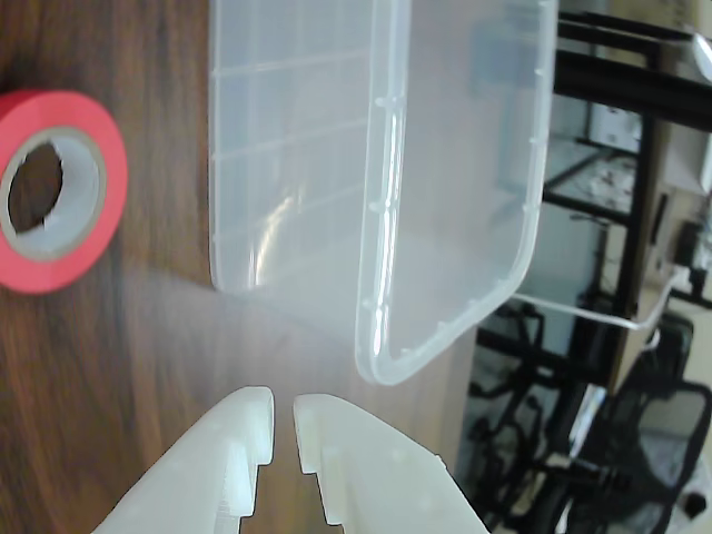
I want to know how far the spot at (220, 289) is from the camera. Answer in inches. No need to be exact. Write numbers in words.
Ten inches.
